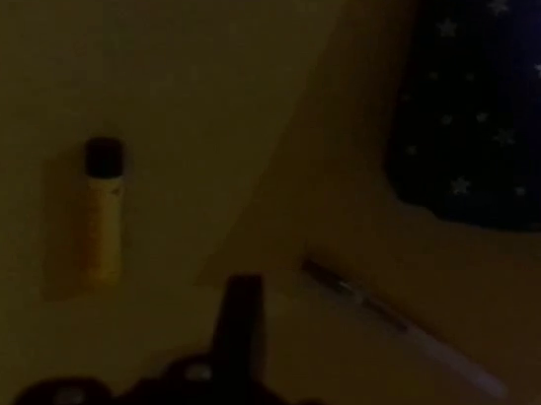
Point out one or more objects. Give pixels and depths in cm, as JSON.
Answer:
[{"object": "short yellow stick", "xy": [105, 217], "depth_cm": 34.8}, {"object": "slim pen-like marker", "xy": [407, 331], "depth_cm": 38.6}]

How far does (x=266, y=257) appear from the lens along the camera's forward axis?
36.6 centimetres

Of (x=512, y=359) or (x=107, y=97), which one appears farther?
(x=512, y=359)

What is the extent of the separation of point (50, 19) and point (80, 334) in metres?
0.153

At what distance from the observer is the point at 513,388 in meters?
0.405

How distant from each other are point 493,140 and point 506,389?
172 mm

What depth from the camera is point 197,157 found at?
13.65 inches

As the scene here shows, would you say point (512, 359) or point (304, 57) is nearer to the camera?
point (304, 57)

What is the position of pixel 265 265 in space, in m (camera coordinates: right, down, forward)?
(-0.002, 0.032, 0.367)

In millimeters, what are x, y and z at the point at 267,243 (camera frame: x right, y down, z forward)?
(-1, 21, 363)

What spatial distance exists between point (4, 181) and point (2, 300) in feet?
0.198

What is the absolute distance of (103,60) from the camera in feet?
1.085

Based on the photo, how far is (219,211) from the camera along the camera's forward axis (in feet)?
1.167

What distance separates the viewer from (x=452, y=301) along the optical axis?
384 millimetres

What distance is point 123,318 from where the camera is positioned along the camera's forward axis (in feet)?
1.213

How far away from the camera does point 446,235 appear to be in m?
0.371

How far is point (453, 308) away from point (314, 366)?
0.268 feet
